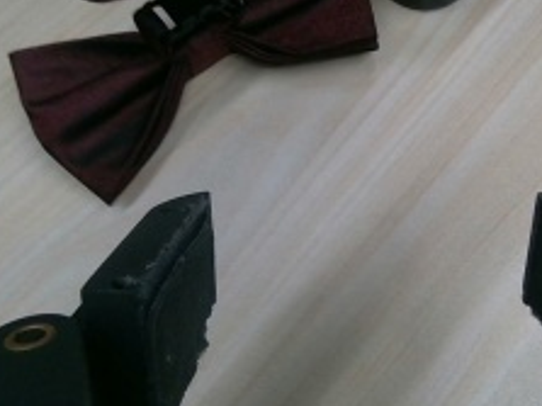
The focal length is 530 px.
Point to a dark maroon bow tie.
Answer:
[181, 52]

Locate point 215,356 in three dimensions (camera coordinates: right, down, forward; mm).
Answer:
(-16, 46, 161)

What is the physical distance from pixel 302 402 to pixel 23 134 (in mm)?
130

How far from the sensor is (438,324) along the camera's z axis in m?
0.16

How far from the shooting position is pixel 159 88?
0.18 m

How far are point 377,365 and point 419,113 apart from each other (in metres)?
0.08

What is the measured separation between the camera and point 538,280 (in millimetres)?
93

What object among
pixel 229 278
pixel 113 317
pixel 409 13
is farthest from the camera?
pixel 409 13

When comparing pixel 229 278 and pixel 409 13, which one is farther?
pixel 409 13

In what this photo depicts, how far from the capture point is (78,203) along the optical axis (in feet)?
0.59

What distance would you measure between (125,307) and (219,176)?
0.357ft

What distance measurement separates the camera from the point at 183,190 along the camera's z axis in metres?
0.18

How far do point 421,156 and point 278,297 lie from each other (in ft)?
0.22

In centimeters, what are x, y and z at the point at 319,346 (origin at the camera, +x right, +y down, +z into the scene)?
(1.5, 4.3, 15.8)

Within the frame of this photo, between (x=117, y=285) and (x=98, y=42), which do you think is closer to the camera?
(x=117, y=285)

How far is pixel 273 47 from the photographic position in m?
0.18

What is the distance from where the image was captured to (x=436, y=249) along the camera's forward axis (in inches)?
6.40

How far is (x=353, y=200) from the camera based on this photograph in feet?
0.56
